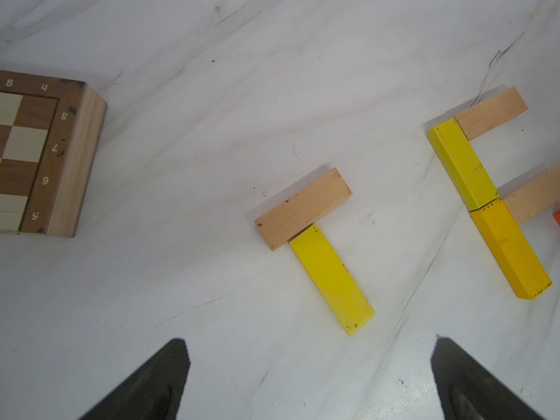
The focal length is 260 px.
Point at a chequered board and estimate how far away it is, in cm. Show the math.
Position in the image: (7, 152)
Opposite edges: (15, 232), (28, 73)
Size in pixels = √((28 − 15)² + (232 − 73)²) = 160 px
Actual size ≈ 12.1 cm
Distance = focal length × actual size ÷ size in pixels = 260 × 12.1 ÷ 160 = 19.7 cm
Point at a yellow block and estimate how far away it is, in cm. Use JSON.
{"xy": [331, 279], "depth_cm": 22.2}
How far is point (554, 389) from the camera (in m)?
0.239
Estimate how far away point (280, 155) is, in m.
0.254
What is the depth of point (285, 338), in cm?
22.1
